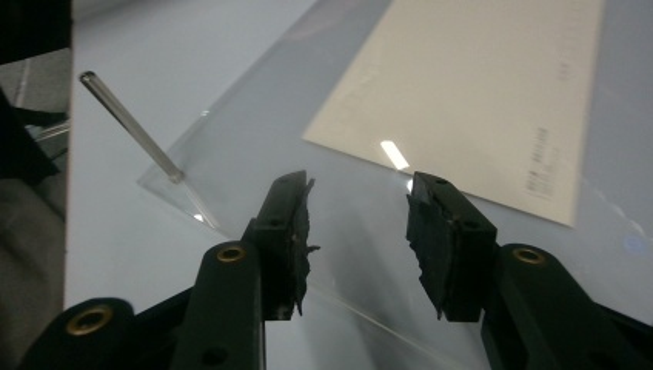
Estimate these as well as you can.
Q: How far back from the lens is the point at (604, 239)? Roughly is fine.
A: Depth: 0.14 meters.
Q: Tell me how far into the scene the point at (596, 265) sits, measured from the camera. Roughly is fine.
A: Roughly 0.13 meters.
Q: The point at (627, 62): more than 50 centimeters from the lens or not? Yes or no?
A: no
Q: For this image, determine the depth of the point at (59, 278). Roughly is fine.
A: The camera is 0.22 meters from the point at (59, 278).
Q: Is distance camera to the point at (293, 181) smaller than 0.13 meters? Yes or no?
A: yes
